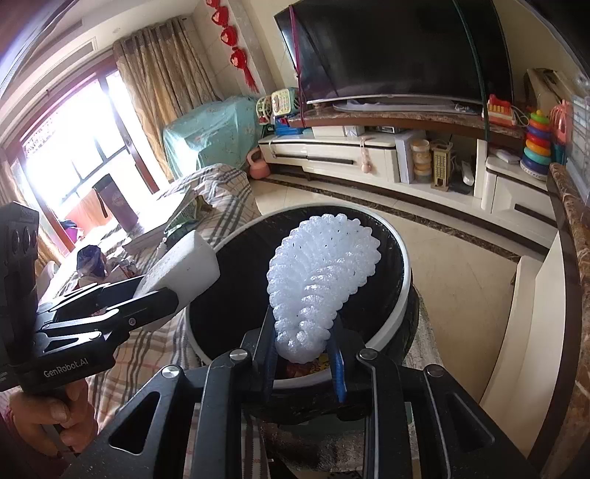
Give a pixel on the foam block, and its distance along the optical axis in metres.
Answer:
(181, 265), 0.135 metres

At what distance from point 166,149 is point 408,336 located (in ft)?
8.558

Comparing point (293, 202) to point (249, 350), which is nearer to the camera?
point (249, 350)

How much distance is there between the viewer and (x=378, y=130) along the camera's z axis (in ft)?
3.280

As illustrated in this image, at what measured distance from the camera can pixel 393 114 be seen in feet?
2.584

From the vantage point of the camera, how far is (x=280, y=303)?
4.05 inches

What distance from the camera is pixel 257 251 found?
0.889ft

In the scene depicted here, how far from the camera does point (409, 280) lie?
0.468ft

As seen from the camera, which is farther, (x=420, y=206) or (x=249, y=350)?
(x=420, y=206)

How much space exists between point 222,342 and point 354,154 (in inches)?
43.25

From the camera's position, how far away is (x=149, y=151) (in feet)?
6.347

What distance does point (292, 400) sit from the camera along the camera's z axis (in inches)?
4.52

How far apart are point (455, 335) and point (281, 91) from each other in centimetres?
167.1

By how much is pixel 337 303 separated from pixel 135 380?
0.803 ft

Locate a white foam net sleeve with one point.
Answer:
(320, 279)

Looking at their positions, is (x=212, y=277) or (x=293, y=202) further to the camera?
(x=293, y=202)

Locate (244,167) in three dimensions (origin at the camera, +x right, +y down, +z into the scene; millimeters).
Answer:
(-462, -715, 1761)

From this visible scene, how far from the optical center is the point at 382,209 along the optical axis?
1045 mm

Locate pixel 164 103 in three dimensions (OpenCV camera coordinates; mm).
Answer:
(-1473, -1632, 1745)
